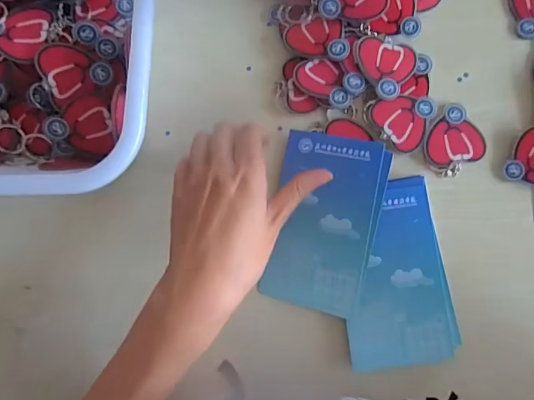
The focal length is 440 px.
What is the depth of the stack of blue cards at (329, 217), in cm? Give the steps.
Edge pixels: (342, 138), (302, 307)
Physical size ≈ 14.1 cm
Size in pixels = √((342 − 302)² + (307 − 138)²) = 174 px
Depth = focal length × physical size ÷ size in pixels = 440 × 14.1 ÷ 174 = 35.7 cm
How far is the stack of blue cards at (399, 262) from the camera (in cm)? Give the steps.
Edge pixels: (389, 180), (415, 366)
Physical size ≈ 15.1 cm
Size in pixels = √((415 − 389)² + (366 − 180)²) = 188 px
Depth = focal length × physical size ÷ size in pixels = 440 × 15.1 ÷ 188 = 35.3 cm
